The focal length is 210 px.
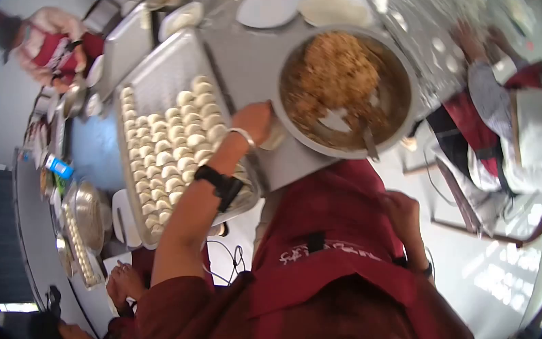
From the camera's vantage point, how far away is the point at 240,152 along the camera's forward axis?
34.4 centimetres

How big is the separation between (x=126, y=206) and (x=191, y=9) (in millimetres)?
706

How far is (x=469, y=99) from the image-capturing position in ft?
1.23

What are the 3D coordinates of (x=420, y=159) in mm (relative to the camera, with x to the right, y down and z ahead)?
(739, -36, 852)

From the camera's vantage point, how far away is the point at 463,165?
1.395 feet

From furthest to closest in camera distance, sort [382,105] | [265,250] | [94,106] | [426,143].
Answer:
[94,106]
[426,143]
[265,250]
[382,105]

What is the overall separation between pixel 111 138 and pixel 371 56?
931 millimetres

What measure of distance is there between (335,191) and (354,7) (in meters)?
0.50

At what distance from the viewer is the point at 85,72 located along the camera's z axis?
2.502 ft

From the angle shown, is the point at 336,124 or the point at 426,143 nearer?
the point at 336,124

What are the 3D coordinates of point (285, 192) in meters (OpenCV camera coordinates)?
(0.038, 0.060, 0.538)

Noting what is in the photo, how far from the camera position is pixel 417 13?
38.5 cm

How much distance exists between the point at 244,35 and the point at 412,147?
0.91 m

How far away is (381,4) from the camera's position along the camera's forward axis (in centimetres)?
35.2

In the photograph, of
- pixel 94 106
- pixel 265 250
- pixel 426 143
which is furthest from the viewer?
pixel 94 106

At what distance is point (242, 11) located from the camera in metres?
0.50

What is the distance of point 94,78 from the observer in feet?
2.26

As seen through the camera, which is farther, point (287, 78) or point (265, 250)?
point (265, 250)

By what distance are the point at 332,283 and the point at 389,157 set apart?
0.99 meters

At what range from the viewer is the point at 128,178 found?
1.762 ft

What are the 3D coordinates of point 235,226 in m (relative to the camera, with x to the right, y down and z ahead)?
(-0.206, 0.328, 1.176)

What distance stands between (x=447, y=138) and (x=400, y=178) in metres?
0.53
